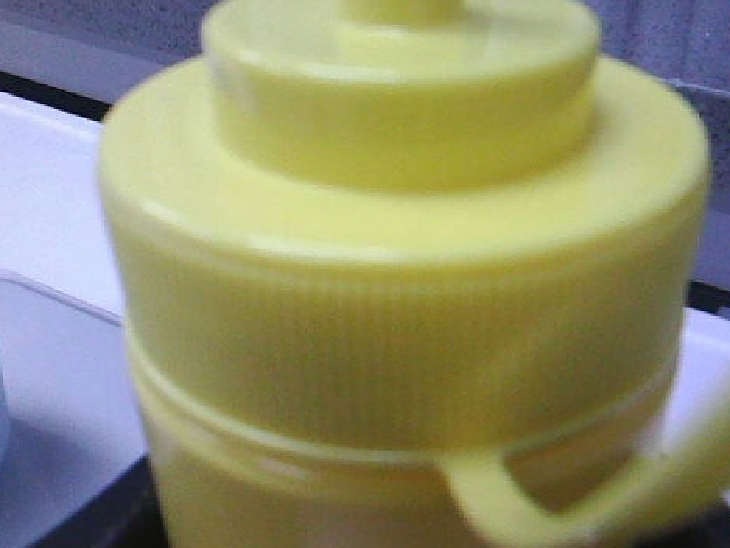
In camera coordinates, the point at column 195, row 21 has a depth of 397 millimeters.
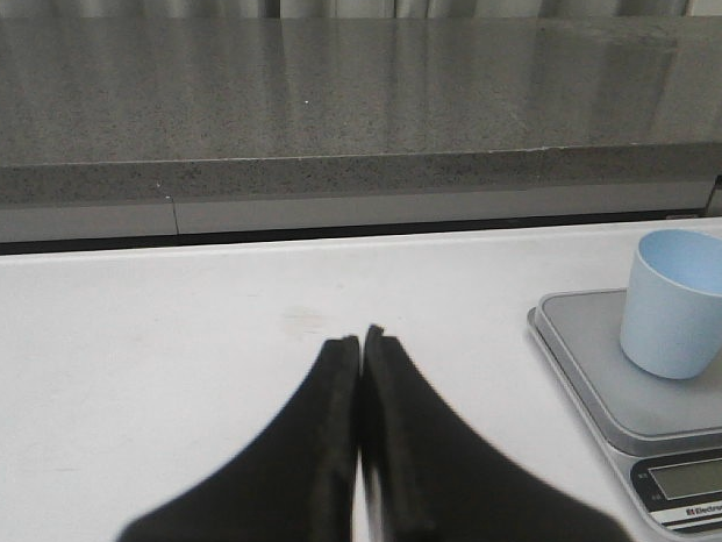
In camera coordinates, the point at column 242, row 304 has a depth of 514 millimeters.
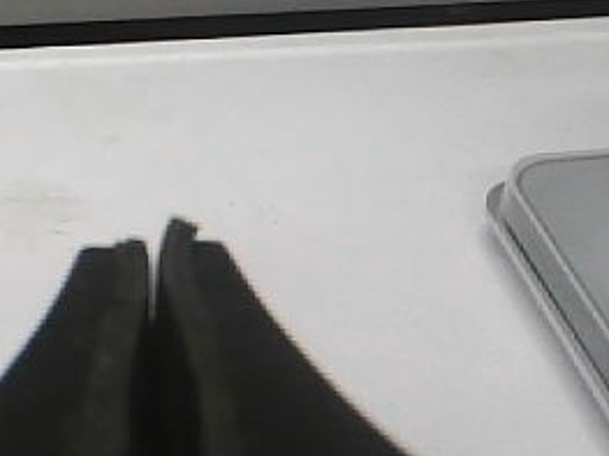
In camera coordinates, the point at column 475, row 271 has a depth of 486 millimeters.
